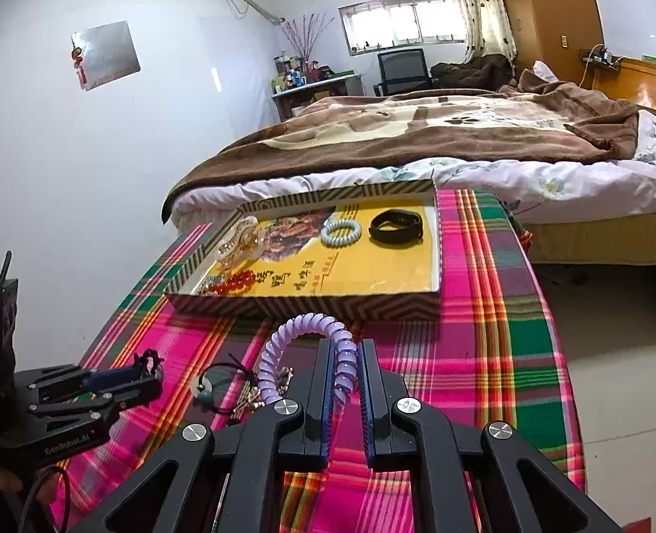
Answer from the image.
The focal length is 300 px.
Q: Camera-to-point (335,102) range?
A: About 1751 millimetres.
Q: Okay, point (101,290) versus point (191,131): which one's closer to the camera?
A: Point (101,290).
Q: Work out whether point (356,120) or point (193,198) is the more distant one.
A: Point (356,120).
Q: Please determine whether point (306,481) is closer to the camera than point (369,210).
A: Yes.
